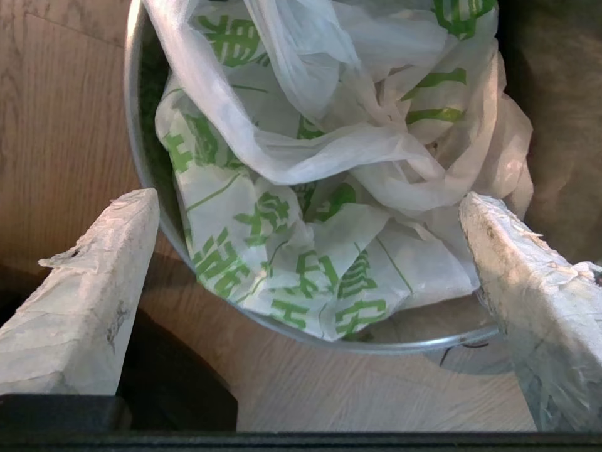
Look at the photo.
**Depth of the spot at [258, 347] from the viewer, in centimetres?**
Approximately 61.7 centimetres.

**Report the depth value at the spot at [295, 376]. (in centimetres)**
Depth: 64.4 centimetres.

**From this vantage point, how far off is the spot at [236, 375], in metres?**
Looks like 0.637 metres.

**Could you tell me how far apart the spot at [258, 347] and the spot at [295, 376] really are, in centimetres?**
Just about 8.3 centimetres.

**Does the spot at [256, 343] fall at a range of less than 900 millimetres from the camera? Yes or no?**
yes

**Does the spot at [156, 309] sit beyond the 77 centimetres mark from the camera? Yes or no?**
no

